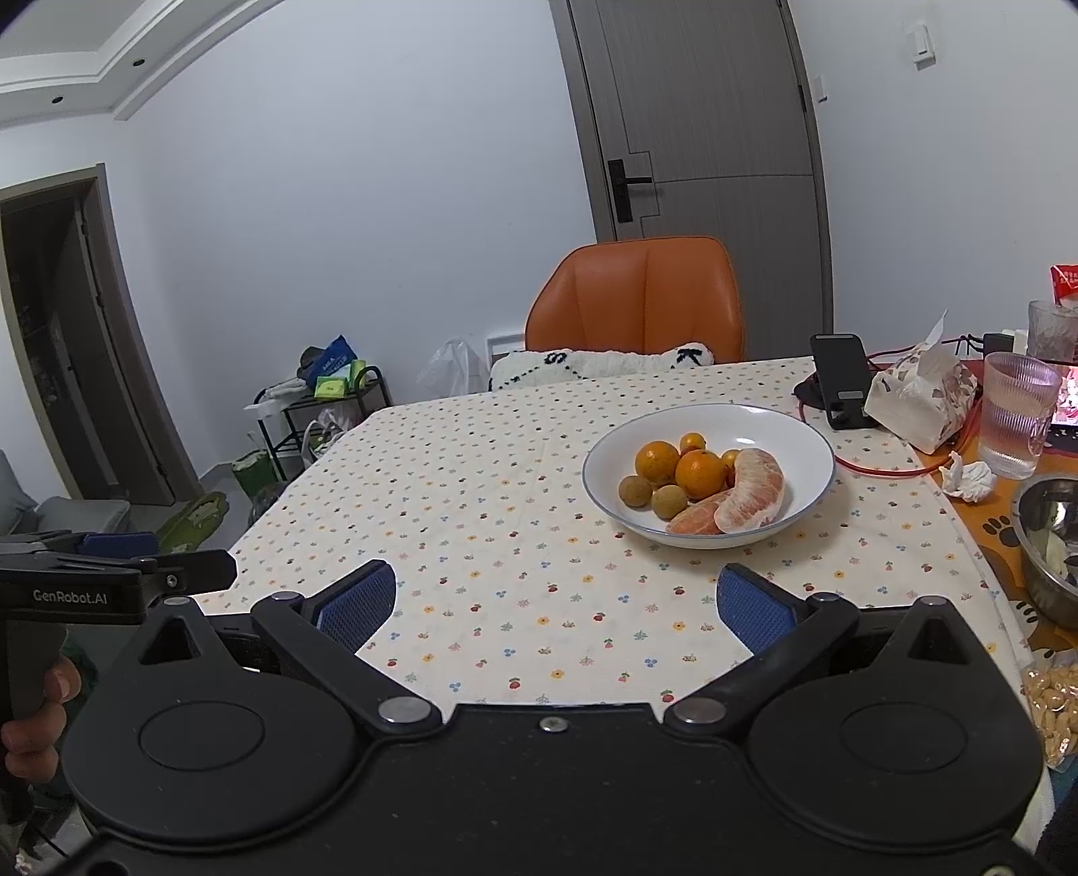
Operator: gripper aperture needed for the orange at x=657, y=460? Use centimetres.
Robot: 3.5cm
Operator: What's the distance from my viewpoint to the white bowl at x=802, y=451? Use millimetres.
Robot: 389mm
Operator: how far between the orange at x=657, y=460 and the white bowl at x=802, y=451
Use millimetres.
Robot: 127mm
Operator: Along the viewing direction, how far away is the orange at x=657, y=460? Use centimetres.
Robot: 41.5cm
